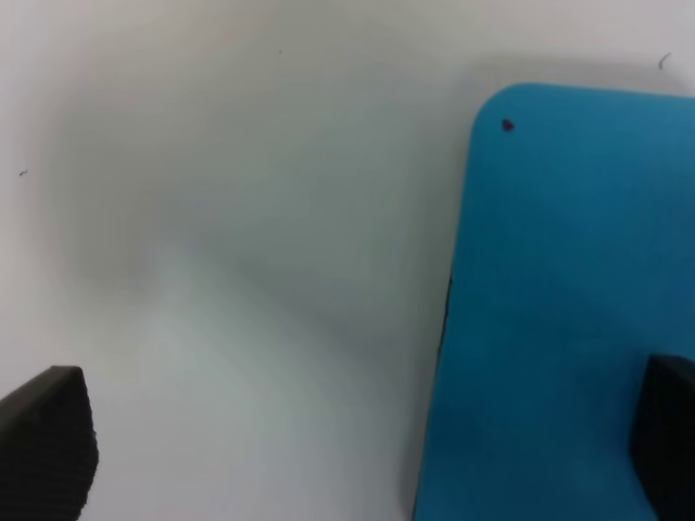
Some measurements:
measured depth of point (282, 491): 15 cm
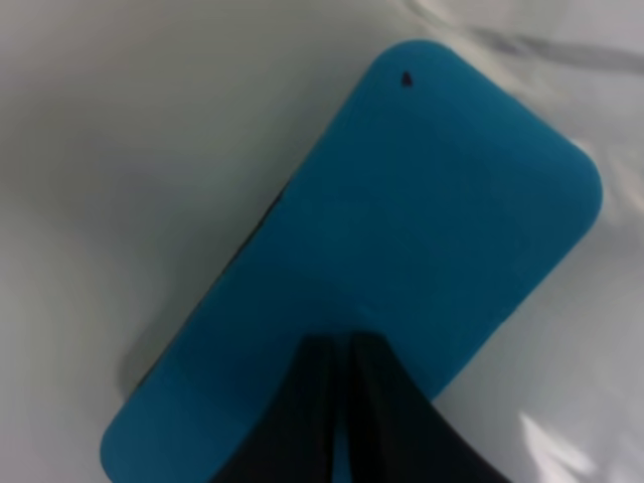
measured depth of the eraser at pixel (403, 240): 11 cm
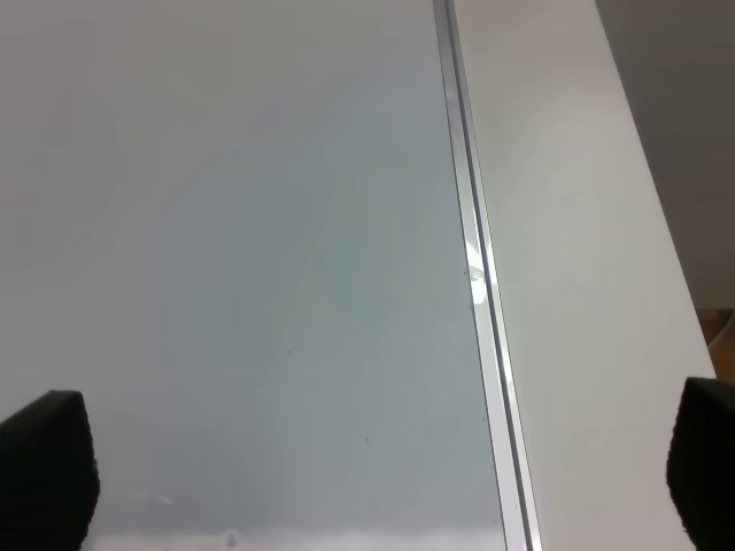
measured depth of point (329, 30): 58 cm
